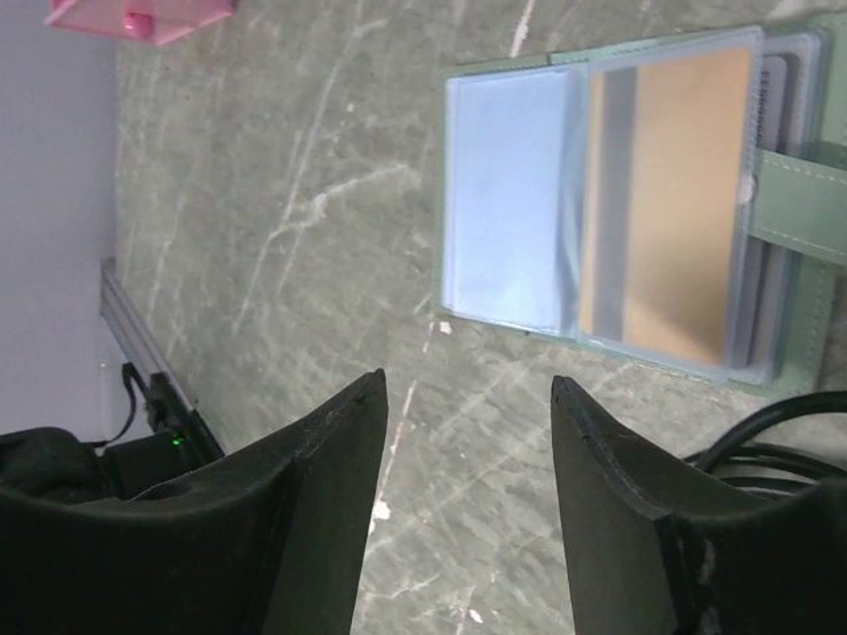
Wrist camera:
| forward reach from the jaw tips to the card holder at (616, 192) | 6.3 cm. |
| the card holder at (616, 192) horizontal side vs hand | Right. |
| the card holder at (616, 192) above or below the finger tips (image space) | Above. |
